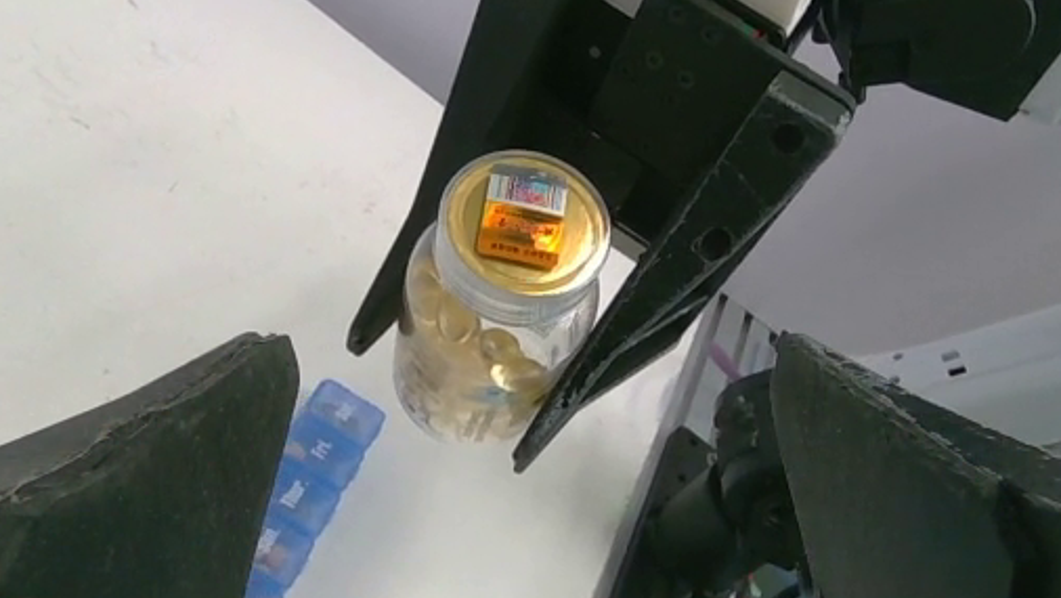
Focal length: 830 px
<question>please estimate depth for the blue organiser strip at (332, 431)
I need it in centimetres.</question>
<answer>Roughly 41.4 cm.</answer>
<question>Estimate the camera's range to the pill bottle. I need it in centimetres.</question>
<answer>I'd estimate 17.9 cm.</answer>
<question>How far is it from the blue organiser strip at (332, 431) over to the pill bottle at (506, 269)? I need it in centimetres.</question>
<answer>Around 26.7 cm.</answer>
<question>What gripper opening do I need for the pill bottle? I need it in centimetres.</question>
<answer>Maybe 4.8 cm.</answer>
